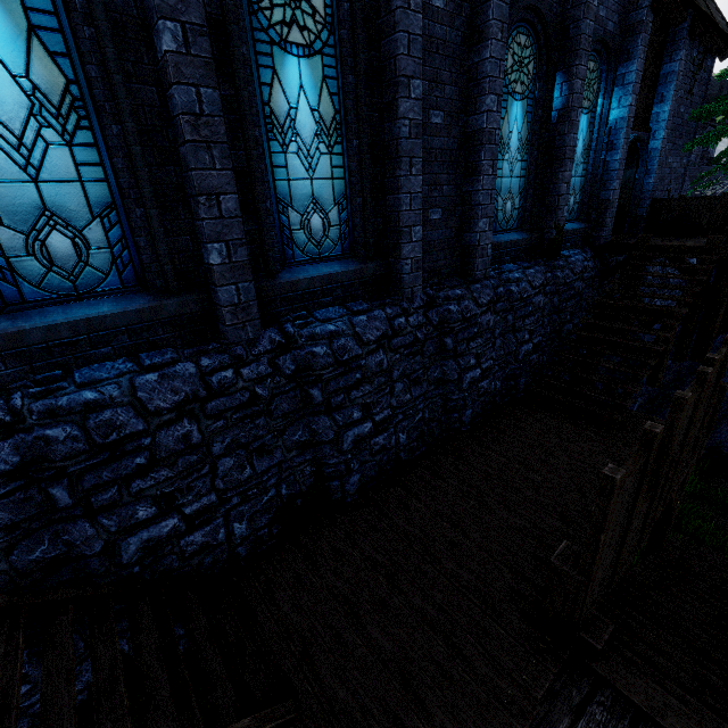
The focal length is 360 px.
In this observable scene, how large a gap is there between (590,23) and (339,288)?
7634 millimetres

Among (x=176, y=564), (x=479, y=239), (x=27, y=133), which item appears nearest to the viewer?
(x=27, y=133)

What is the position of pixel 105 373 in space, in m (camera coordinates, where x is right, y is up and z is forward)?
(-2.83, -0.11, 3.98)

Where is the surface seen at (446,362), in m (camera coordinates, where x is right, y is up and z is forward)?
(1.60, 0.03, 7.08)

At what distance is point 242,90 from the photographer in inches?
163

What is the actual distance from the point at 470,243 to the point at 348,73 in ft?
11.7

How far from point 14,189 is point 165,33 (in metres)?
2.00

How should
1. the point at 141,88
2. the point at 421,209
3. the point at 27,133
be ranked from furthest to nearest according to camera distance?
the point at 421,209 > the point at 141,88 > the point at 27,133

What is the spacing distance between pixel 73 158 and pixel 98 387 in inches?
89.8

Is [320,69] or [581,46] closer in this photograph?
[320,69]

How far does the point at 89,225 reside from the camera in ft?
12.4

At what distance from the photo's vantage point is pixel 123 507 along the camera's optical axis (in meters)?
3.99

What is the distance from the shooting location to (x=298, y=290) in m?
5.20

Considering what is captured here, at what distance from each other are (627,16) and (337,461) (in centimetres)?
1243

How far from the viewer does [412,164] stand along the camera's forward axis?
5.50 m

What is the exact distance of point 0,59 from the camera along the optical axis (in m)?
3.11

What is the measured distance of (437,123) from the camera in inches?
241

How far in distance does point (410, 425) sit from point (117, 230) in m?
5.11

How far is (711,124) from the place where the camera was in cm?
3341

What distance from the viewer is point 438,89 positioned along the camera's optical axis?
19.5 ft

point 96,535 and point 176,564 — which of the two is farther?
point 176,564

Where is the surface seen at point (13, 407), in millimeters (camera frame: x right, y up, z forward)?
(-3440, -429, 3568)

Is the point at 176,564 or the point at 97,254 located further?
the point at 176,564
